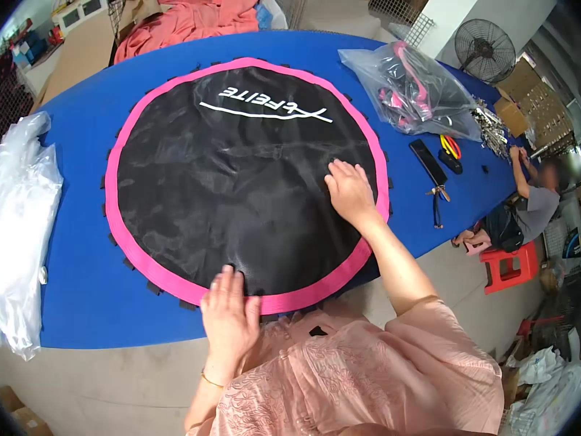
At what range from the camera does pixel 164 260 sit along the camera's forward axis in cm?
38.5

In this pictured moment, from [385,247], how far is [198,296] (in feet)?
1.178

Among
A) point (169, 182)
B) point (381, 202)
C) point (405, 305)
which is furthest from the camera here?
point (381, 202)

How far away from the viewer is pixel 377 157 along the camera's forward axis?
22.03 inches

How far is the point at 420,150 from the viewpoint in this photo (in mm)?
653

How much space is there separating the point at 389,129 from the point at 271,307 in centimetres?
62.0

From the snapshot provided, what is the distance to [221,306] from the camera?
34.5 centimetres

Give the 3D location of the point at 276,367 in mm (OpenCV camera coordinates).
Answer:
(-19, 199, 249)

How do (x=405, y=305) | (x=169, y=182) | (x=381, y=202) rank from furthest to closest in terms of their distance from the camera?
(x=381, y=202) > (x=169, y=182) > (x=405, y=305)

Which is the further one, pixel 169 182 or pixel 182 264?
pixel 169 182

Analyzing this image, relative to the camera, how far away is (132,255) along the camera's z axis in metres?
0.370

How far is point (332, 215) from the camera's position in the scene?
1.601 feet

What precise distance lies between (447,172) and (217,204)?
2.349 feet

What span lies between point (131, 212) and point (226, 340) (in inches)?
13.26

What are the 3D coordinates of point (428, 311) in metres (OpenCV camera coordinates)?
(0.221, 0.151, 0.286)

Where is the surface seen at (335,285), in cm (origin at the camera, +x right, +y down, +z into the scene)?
(9.0, 13.4, 42.6)

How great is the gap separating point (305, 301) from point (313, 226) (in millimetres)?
157

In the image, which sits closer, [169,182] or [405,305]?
[405,305]

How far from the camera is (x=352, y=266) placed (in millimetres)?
445

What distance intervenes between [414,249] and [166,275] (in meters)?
0.583

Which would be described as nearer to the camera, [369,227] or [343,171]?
[369,227]

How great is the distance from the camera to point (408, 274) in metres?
0.361

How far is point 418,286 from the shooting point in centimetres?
35.2
